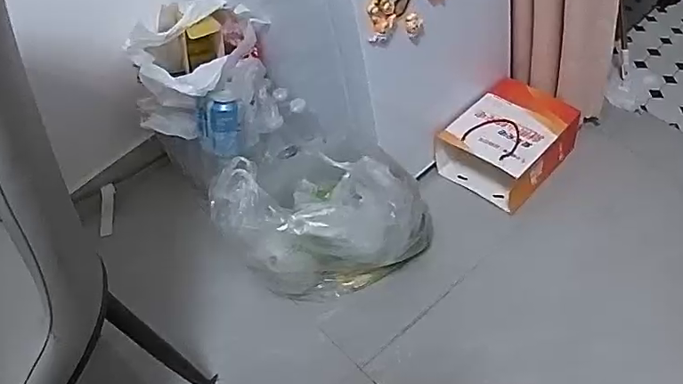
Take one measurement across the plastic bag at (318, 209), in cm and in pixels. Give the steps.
True size ≈ 28.9 cm
Edges: (303, 146), (338, 293)
Size in pixels = sqrt((338 - 303)^2 + (293 - 146)^2) = 151 px
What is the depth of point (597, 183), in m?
1.09
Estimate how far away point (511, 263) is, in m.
1.01
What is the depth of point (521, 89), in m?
1.15
